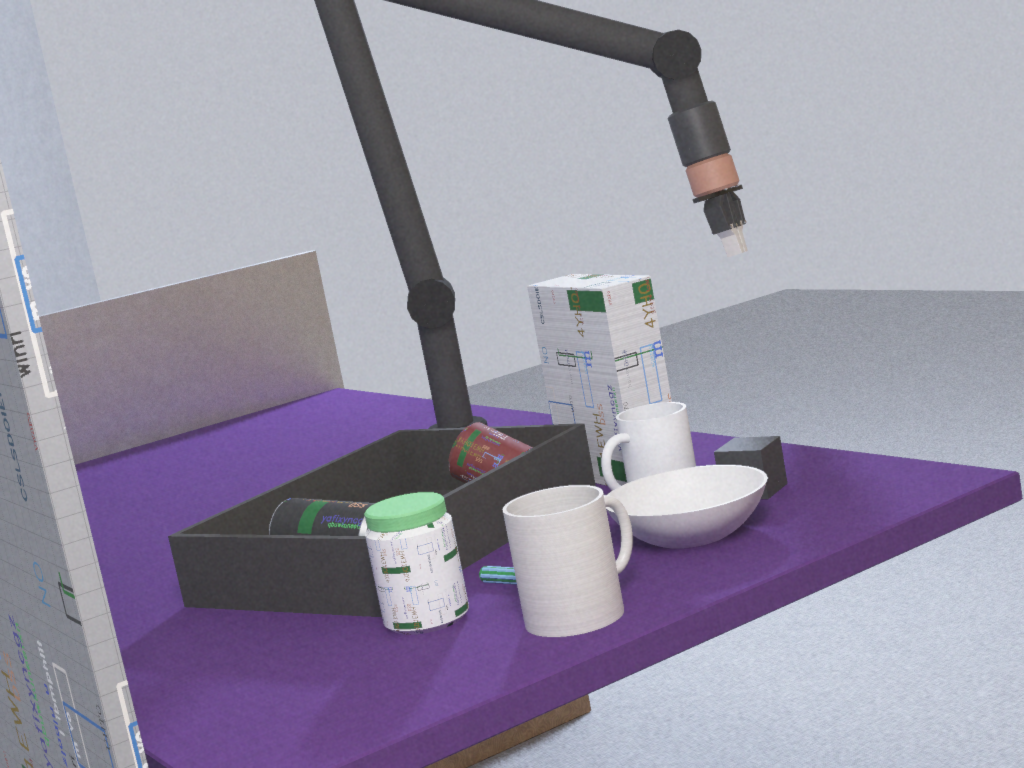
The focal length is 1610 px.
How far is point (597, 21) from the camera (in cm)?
200.3
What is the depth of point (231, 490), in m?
2.101
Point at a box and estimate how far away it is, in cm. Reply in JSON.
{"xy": [599, 354], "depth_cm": 171.6}
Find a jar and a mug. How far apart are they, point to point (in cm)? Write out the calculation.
Jar: pixel (415, 563), depth ≈ 138.5 cm
Mug: pixel (567, 559), depth ≈ 131.7 cm
Gap in the image plane ≈ 12.9 cm
Depth gap = 138.5 - 131.7 = 6.8 cm
Total distance = √(gap in the image plane² + depth gap²) = √(12.9² + 6.8²) = 14.6 cm
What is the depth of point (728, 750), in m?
2.906
